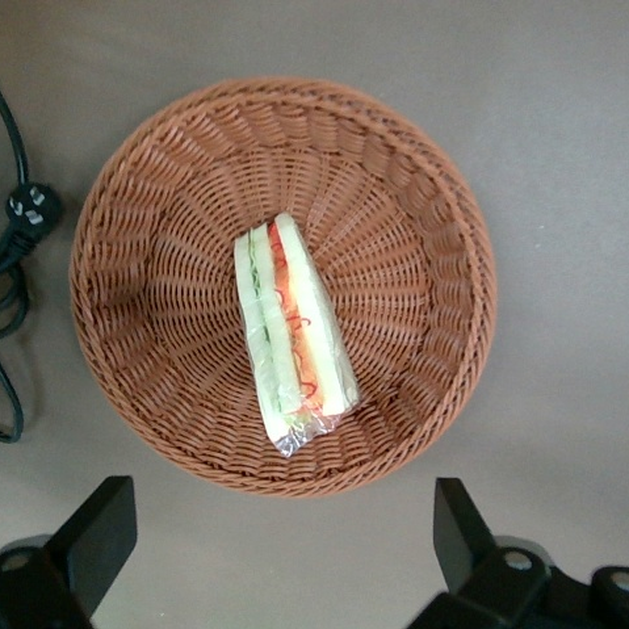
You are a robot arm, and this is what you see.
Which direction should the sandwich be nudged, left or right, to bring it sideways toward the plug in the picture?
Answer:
left
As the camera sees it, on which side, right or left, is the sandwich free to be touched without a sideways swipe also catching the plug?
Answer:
right
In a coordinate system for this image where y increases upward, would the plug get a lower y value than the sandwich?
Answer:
no
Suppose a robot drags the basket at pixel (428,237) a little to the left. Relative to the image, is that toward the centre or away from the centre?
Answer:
toward the centre
